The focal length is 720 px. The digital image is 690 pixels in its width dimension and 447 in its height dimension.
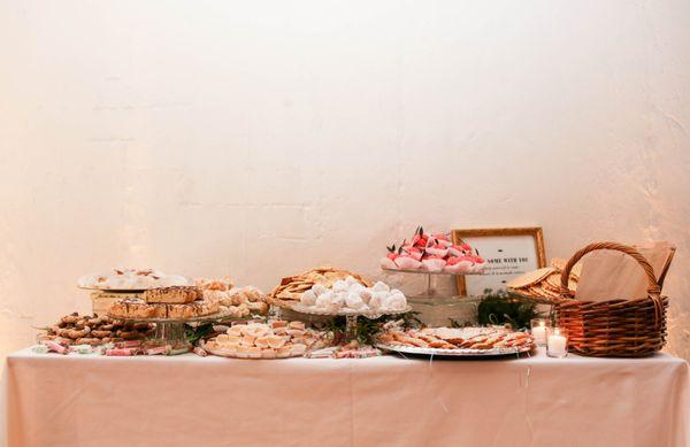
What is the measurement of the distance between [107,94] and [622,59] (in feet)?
8.01

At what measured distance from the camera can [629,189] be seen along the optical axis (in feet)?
11.0

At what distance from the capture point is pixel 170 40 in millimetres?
3471

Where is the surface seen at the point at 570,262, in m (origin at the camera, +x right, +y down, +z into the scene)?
(0.80, 0.14, 2.56)

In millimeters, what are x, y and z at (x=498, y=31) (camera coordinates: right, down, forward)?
(718, -899, 3391)

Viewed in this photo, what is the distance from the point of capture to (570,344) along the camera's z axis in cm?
249

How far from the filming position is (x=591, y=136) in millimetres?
3375

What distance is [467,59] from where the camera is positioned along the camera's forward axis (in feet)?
11.2

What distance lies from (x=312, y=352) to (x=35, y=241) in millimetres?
1761

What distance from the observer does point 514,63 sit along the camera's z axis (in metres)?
3.40

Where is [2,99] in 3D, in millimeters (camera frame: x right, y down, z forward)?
(-1670, -606, 3537)

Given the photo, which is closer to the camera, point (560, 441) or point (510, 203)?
point (560, 441)

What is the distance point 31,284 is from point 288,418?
69.5 inches

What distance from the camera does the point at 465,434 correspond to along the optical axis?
2.39 m

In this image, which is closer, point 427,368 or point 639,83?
point 427,368

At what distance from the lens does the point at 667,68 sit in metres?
3.35

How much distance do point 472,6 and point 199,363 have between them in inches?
81.7

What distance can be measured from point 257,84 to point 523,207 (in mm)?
1389

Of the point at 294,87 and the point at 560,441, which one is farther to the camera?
the point at 294,87

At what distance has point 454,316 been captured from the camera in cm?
291

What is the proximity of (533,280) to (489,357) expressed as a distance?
70 cm
